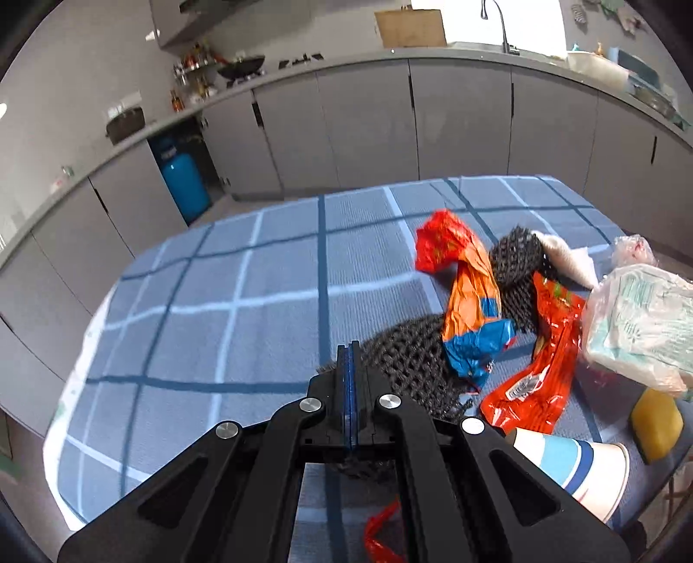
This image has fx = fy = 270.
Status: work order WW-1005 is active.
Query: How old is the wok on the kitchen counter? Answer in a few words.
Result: Can't tell from the photo.
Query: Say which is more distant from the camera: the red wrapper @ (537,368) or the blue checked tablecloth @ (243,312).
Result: blue checked tablecloth
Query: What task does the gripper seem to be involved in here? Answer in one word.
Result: Tidying
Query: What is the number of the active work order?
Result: The active work order is WW-1005.
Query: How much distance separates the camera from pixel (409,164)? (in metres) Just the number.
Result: 1.170
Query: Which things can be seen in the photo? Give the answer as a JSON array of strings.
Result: ["checked cloth", "crumpled wrappers", "dark mesh fabric", "paper cup", "yellow object", "plastic-wrapped package", "kitchen cabinets", "wok", "faucet", "blue gas cylinder", "gripper"]
